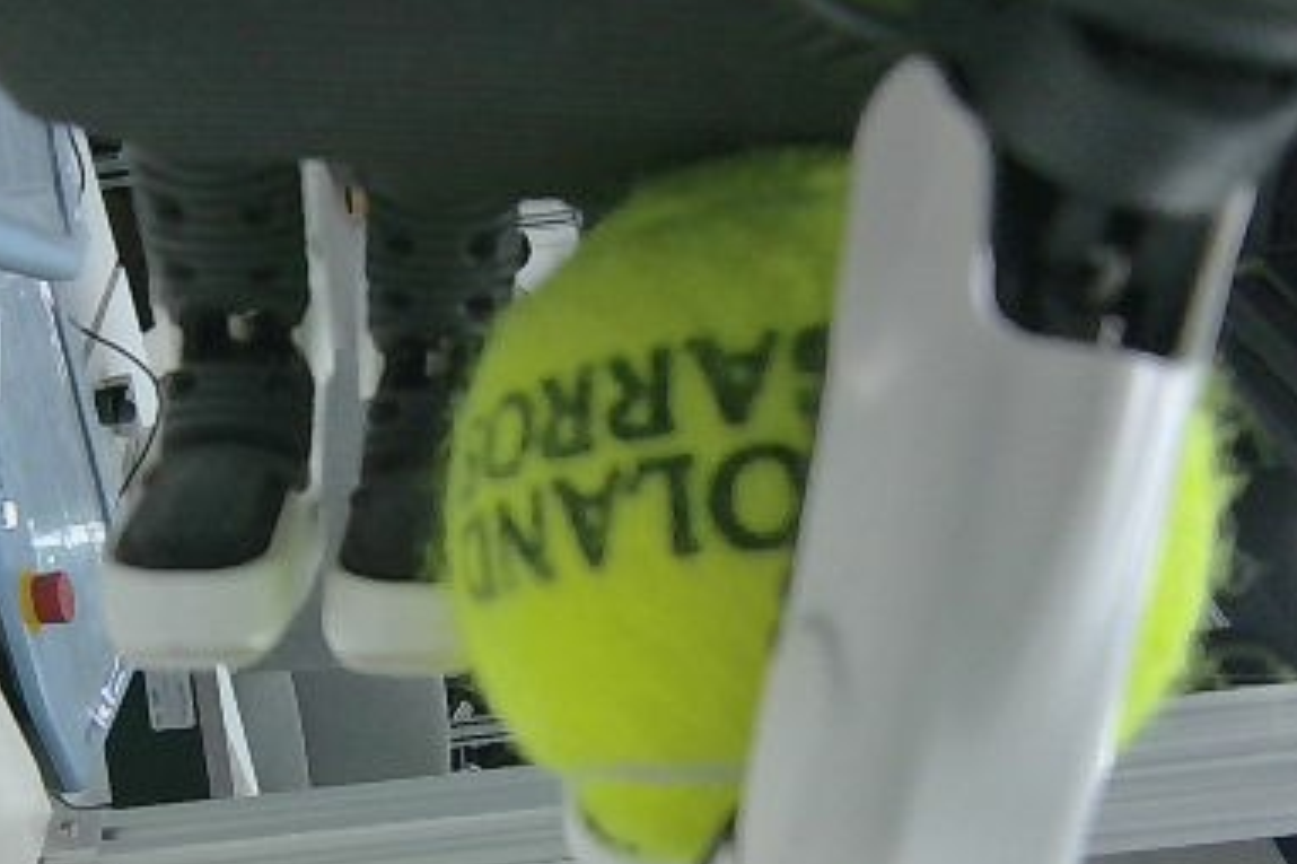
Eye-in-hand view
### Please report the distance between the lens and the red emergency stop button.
834 mm

